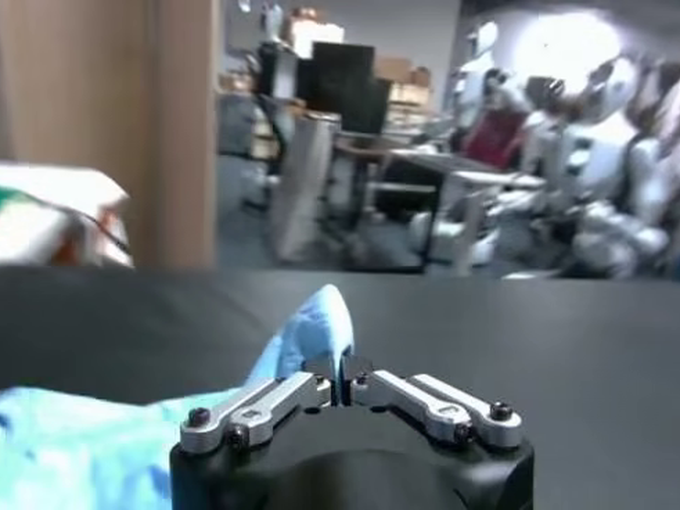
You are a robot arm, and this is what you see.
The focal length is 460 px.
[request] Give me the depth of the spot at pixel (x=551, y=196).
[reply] 2.07 meters
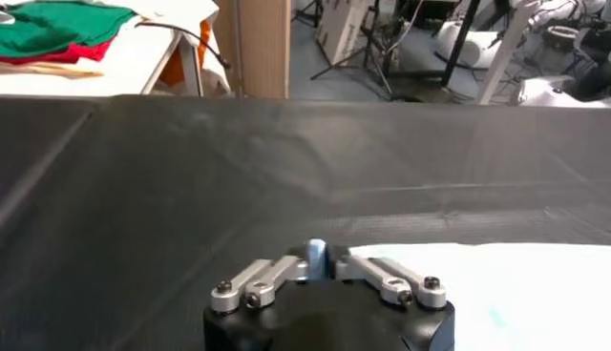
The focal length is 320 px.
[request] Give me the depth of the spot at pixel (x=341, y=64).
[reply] 2.36 meters
